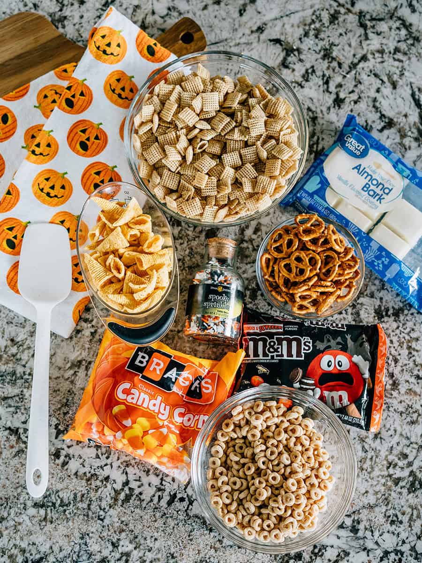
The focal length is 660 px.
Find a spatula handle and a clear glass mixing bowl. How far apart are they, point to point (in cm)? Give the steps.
Spatula handle: pixel (38, 410), depth ~ 73.2 cm
Clear glass mixing bowl: pixel (232, 71), depth ~ 79.3 cm
Offset in the image plane ~ 44.9 cm
Depth offset = 79.3 - 73.2 = 6.1 cm
Total distance = sqrt(offset in the image plane**2 + depth offset**2) = sqrt(44.9**2 + 6.1**2) = 45.3 cm
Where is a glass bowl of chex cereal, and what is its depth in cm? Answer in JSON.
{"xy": [215, 138], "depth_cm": 73.8}
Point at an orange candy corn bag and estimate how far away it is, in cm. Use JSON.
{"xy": [151, 401], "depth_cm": 74.1}
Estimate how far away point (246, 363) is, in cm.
75.8
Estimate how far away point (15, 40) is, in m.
0.773
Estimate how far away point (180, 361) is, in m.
0.754
